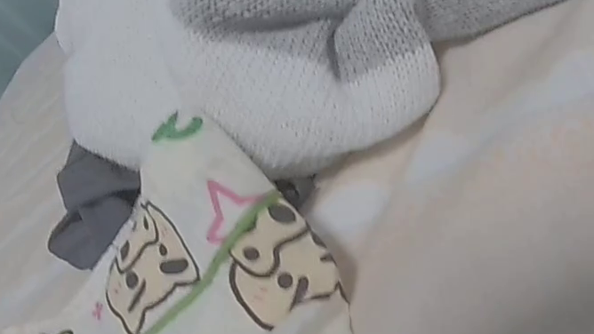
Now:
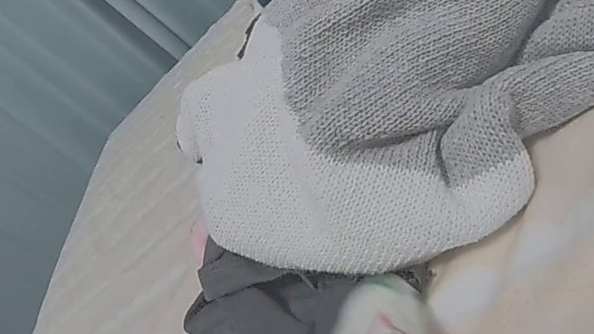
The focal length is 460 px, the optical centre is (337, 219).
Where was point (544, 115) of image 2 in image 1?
[458, 17]
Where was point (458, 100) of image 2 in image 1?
out of view
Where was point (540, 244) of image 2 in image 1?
[440, 155]
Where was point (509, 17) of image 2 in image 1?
out of view
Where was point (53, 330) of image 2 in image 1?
out of view
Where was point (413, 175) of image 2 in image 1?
[296, 62]
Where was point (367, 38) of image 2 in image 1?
out of view
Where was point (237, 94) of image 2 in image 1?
out of view
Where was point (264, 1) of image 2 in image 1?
out of view
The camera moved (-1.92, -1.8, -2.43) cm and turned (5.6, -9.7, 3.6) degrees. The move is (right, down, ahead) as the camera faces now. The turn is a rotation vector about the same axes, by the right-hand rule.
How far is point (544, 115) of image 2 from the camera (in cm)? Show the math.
Same point in image 1: (458, 17)
Lens distortion: too large to triangulate
Depth by eye ~ 17.1 cm
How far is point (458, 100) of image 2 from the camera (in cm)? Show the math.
Same point in image 1: out of view, so can't triangulate
Depth by eye ~ 17.4 cm
